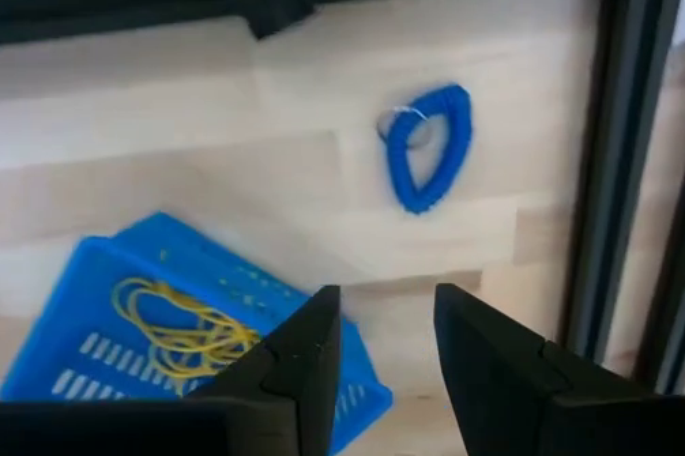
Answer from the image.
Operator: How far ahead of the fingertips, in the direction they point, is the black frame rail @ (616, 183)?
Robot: 10.5cm
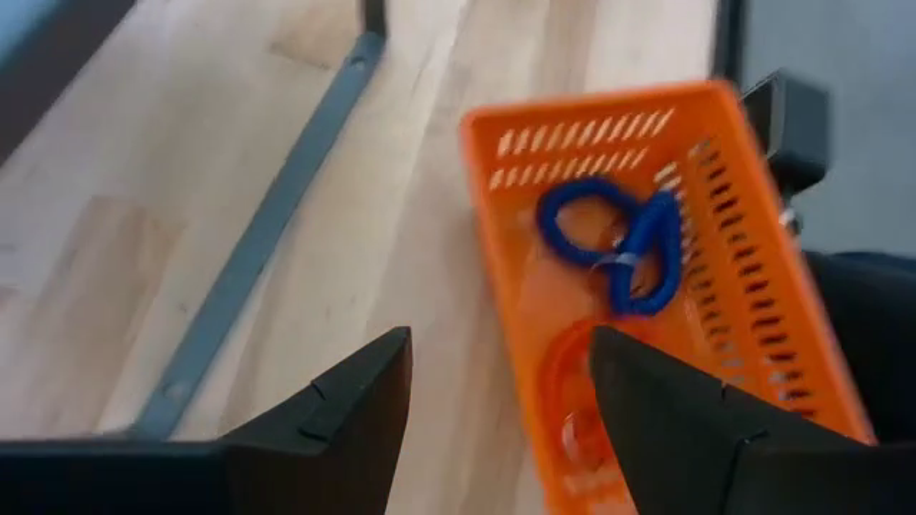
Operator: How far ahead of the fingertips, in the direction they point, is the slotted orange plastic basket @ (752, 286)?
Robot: 7.8cm
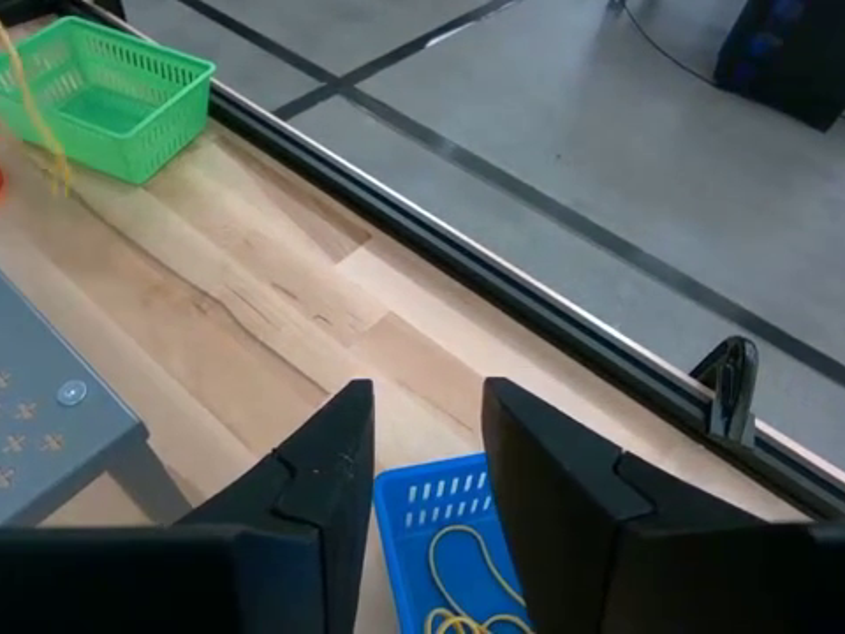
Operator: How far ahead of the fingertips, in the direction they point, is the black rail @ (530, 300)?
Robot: 27.1cm
